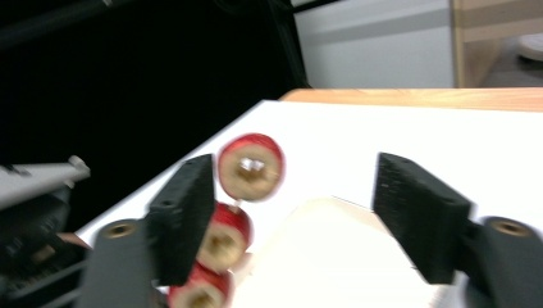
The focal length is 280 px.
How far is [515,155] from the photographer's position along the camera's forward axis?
26.4 centimetres

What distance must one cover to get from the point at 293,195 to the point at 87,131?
3.563ft

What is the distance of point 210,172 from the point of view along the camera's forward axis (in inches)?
3.72

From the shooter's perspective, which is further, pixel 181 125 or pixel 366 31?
pixel 366 31

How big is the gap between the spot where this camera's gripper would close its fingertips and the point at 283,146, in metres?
0.334

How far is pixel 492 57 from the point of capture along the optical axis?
1427 mm

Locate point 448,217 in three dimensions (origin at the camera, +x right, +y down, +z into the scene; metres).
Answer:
(0.043, 0.015, 0.067)

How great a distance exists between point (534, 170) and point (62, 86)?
1292 millimetres

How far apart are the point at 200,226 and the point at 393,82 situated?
1641 mm

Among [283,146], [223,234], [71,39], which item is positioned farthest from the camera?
[71,39]

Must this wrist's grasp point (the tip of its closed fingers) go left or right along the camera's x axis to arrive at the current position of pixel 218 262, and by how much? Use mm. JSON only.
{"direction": "left", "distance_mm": 33}

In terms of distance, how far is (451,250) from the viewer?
70 millimetres

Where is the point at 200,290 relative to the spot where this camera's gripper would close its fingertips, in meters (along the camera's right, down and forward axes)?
(-0.041, 0.056, 0.015)

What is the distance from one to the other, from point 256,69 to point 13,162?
3.596 feet

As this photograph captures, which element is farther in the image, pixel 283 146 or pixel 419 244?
pixel 283 146

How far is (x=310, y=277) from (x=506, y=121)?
0.904 feet

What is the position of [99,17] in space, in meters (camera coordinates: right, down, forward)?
(-0.641, -0.508, 1.031)

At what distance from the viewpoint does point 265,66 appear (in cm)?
152.1

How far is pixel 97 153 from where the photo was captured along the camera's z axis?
3.752 ft

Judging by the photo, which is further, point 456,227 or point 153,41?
point 153,41

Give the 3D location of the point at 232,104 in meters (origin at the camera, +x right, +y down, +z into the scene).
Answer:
(-0.202, -0.257, 1.462)

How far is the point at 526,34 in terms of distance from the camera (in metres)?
1.074

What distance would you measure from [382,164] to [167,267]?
7.3 cm

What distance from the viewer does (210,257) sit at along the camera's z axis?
128mm

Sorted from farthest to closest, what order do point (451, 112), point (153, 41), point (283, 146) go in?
point (153, 41)
point (283, 146)
point (451, 112)

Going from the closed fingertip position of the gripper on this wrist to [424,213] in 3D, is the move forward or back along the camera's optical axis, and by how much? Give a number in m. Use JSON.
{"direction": "back", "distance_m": 0.038}

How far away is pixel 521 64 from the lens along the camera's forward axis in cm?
148.6
